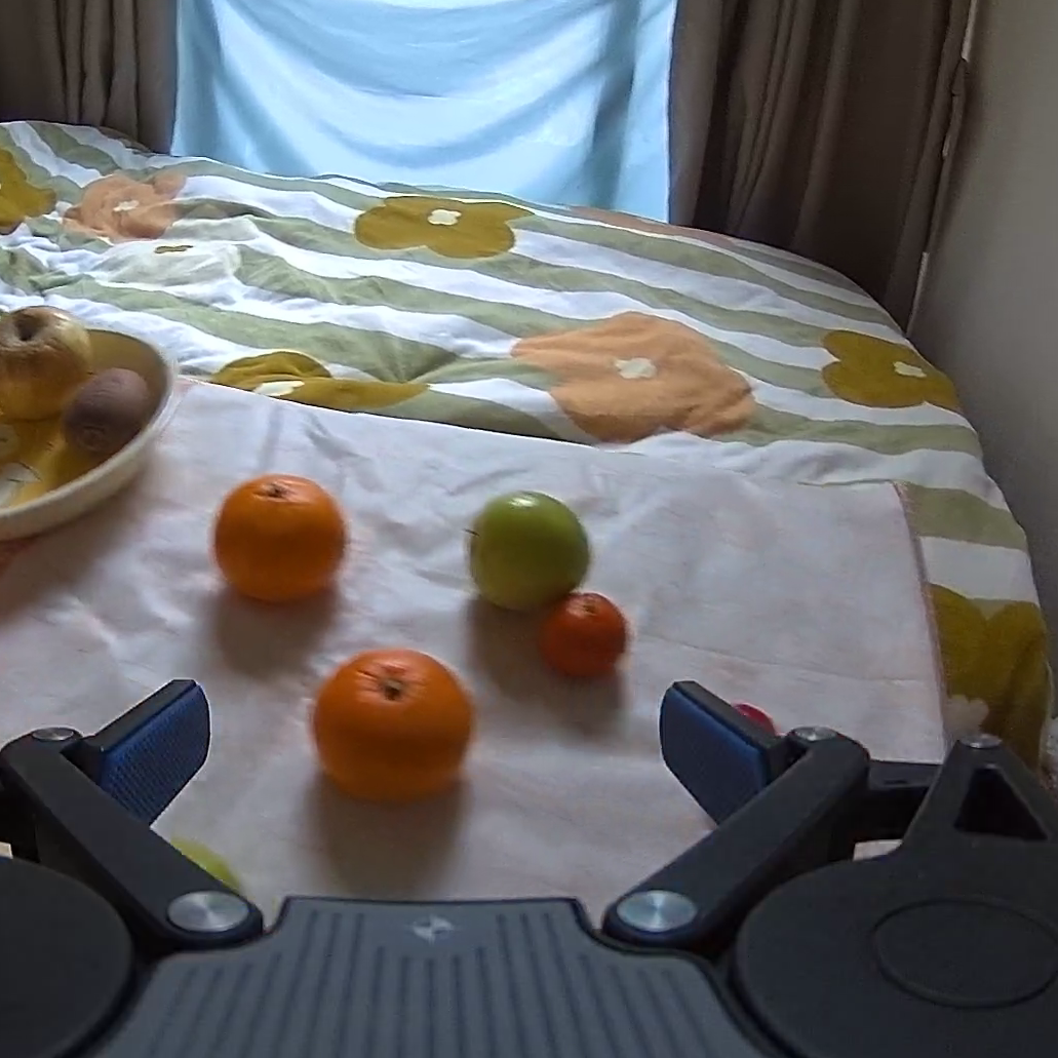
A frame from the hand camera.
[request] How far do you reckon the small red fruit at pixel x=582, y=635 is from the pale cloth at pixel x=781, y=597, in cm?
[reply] 12.1 centimetres.
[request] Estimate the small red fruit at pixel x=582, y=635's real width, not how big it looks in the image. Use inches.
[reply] 1.3 inches.
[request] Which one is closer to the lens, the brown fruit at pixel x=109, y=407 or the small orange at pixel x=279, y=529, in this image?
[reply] The small orange.
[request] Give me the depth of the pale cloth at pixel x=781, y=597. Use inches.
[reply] 13.7 inches.
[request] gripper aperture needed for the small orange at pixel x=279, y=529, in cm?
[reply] 5.8 centimetres.
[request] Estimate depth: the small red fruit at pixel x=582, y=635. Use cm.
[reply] 30.2 centimetres.
